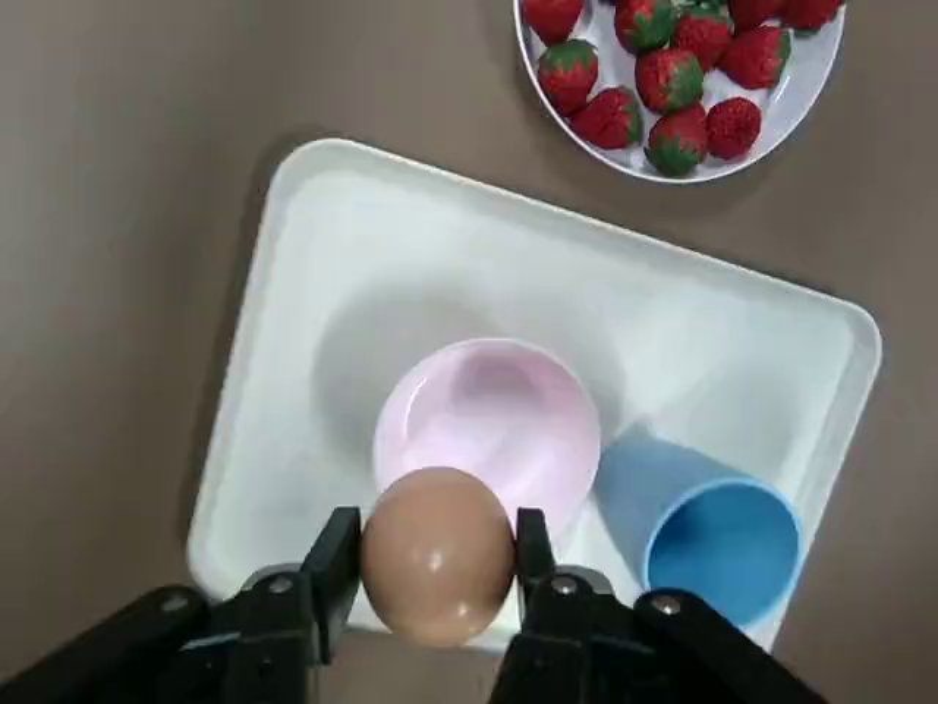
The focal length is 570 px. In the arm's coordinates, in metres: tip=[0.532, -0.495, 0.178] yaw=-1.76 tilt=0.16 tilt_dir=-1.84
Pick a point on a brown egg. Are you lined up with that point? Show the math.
Brown egg: at (437, 556)
Where the gripper would land: (441, 544)
Offset right in the picture: about -0.003 m
Offset up in the picture: about 0.009 m (measured parallel to the ground, though from here the point appears below the landing spot)
Picture right, in the arm's axes = (cos(yaw), sin(yaw)) = (cos(-1.76), sin(-1.76)) = (-0.188, -0.982)
Picture up, in the arm's axes = (-sin(yaw), cos(yaw)) = (0.982, -0.188)
Move = offset right * picture right + offset up * picture up = -0.003 * (-0.188, -0.982) + 0.009 * (0.982, -0.188) = (0.009, 0.001) m
Goal = tip + move = (0.532, -0.495) + (0.009, 0.001) = (0.541, -0.494) m
Length of the move = sqrt(0.009^2 + 0.001^2) = 0.009 m
Lined up (within 0.02 m)? 0.009 < 0.02, so yes
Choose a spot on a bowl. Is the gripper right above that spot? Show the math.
Bowl: at (490, 418)
Where the gripper would land: (441, 544)
Offset right in the picture: about 0.043 m
Offset up in the picture: about -0.007 m (measured parallel to the ground, though from here the point appears above the landing spot)
Picture right, in the arm's axes = (cos(yaw), sin(yaw)) = (cos(-1.76), sin(-1.76)) = (-0.188, -0.982)
Picture up, in the arm's axes = (-sin(yaw), cos(yaw)) = (0.982, -0.188)
Move = offset right * picture right + offset up * picture up = 0.043 * (-0.188, -0.982) + (-0.007) * (0.982, -0.188) = (-0.015, -0.041) m
Goal = tip + move = (0.532, -0.495) + (-0.015, -0.041) = (0.517, -0.536) m
Length of the move = sqrt((-0.015)^2 + (-0.041)^2) = 0.044 m
Lined up (within 0.02 m)? 0.044 >= 0.02, so no
